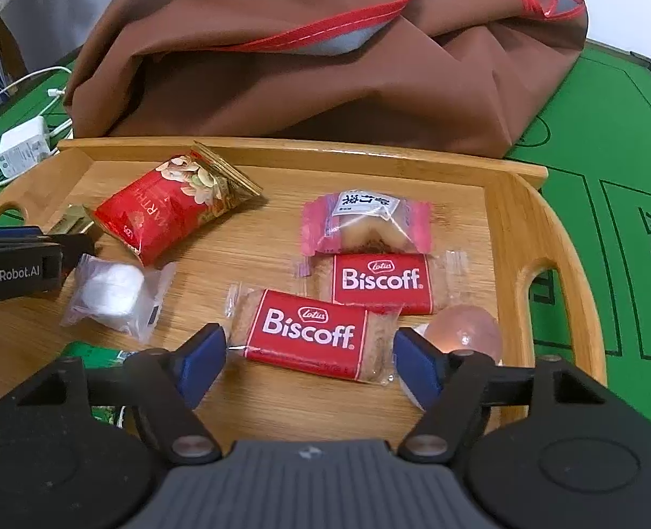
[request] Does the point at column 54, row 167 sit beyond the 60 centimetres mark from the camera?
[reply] no
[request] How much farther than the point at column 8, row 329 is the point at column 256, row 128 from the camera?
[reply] 6.8 centimetres
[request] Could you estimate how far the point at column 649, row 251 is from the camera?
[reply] 21.2 centimetres
